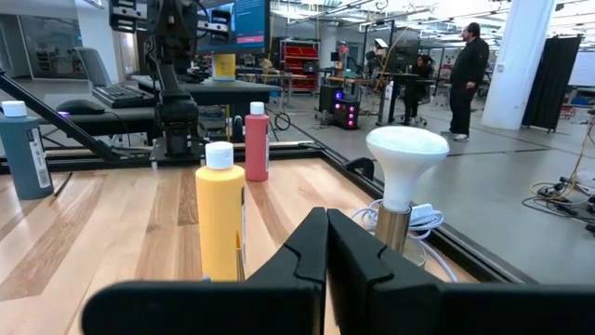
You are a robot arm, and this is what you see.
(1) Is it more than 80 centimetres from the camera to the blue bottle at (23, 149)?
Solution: nope
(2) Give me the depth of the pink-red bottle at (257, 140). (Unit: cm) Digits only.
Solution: 62.2
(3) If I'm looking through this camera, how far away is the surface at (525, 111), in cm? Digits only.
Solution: 544.8
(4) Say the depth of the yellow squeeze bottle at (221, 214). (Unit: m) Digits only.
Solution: 0.310
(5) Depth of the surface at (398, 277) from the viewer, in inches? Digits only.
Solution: 2.4
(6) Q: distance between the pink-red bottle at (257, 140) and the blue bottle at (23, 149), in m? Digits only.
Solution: 0.390
